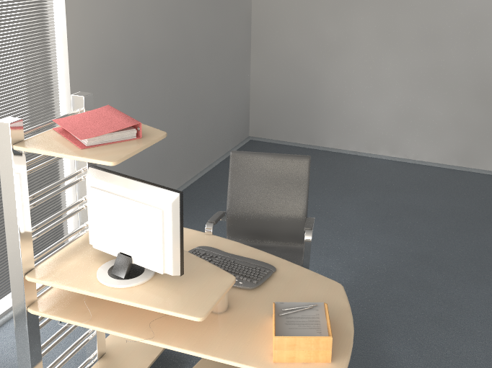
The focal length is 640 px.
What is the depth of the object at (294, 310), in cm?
267.9
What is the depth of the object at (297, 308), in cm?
270.5
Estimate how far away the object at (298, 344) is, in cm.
261.8
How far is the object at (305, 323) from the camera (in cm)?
260.3
